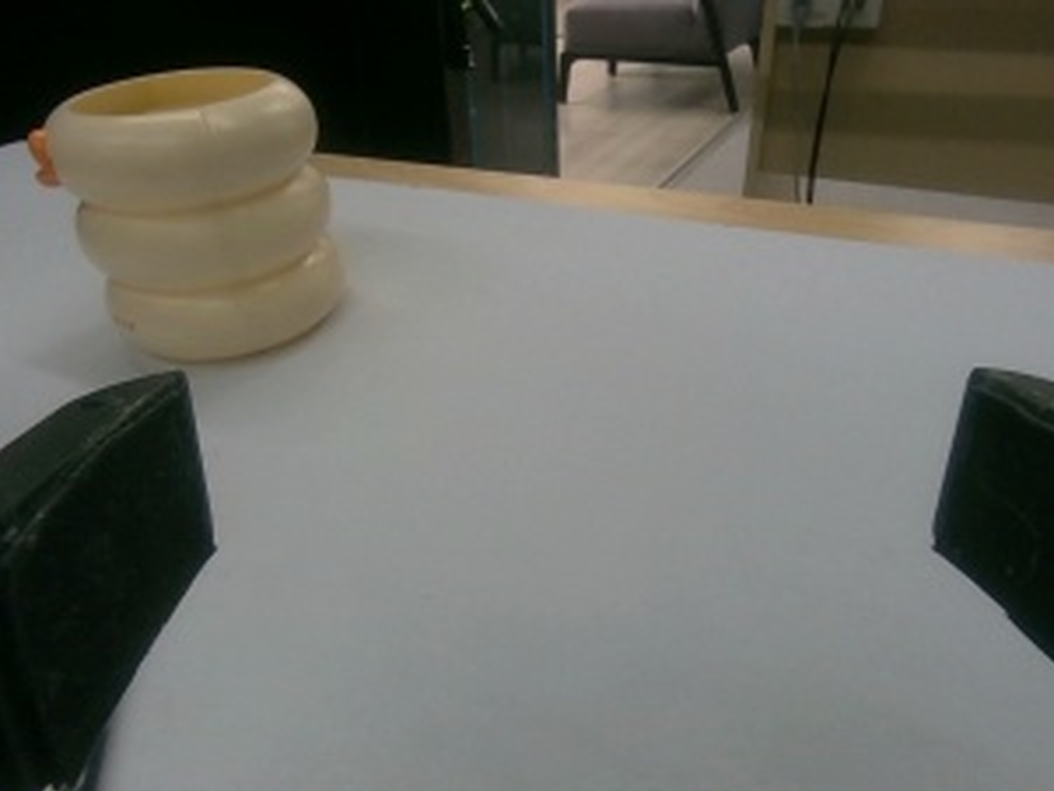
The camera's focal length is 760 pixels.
<question>Determine the physical width of the cream holder near (176, 148).</question>
<answer>The estimated width of the cream holder near (176, 148) is 10.1cm.</answer>
<question>How far is the cream holder near (176, 148) from me, looking through this camera?</question>
<answer>Looking through the camera, the cream holder near (176, 148) is about 26.8cm away.</answer>
